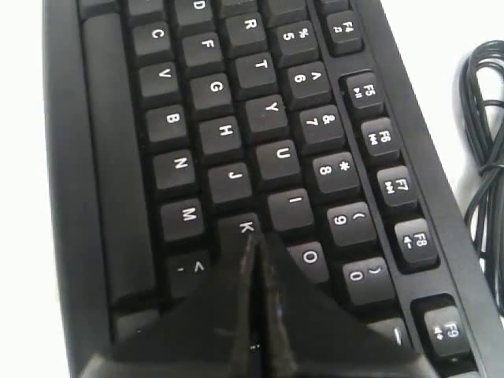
wrist cam says up or down from the tool axis for the keyboard at x=212, y=94? -> Up
Am I to the right of the keyboard at x=212, y=94, meaning I should slide left? -> Yes
What's the approach-axis offset to the keyboard at x=212, y=94 from the fingertips? Answer in mm. -> Approx. 49mm
